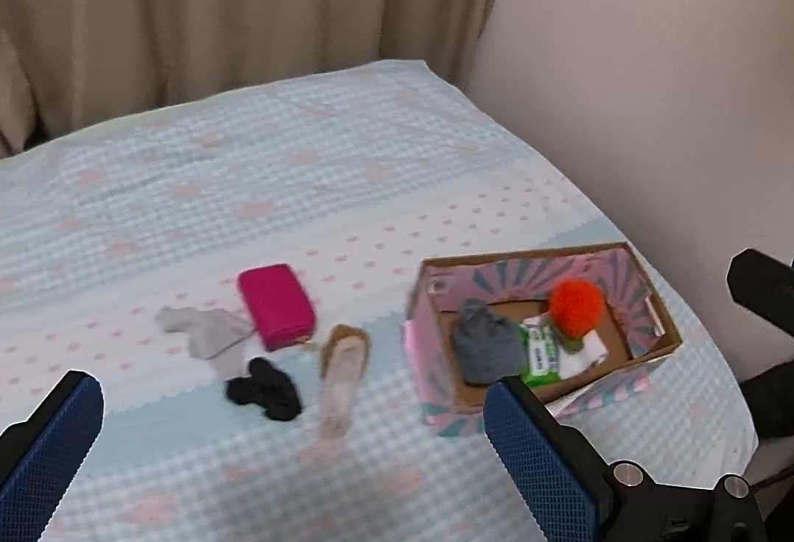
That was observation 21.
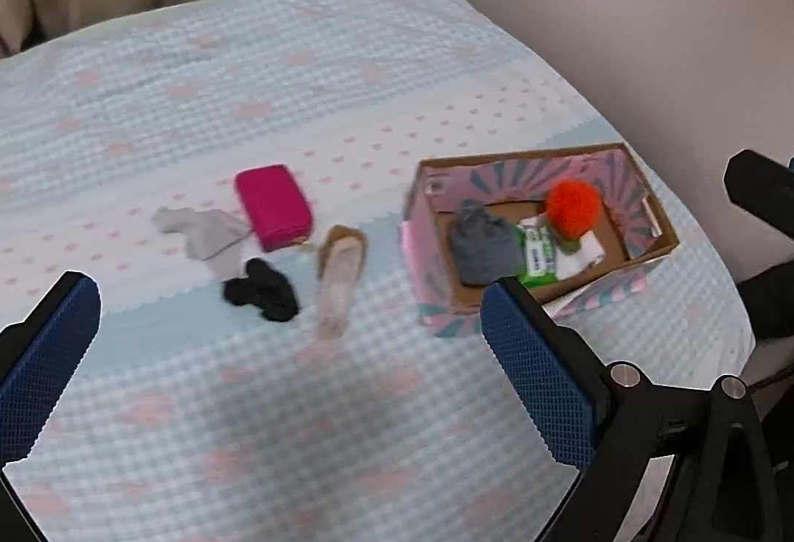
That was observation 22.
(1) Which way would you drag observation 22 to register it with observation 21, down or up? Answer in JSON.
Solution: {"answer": "down"}
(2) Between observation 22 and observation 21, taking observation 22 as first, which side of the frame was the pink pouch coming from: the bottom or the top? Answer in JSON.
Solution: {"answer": "the top"}
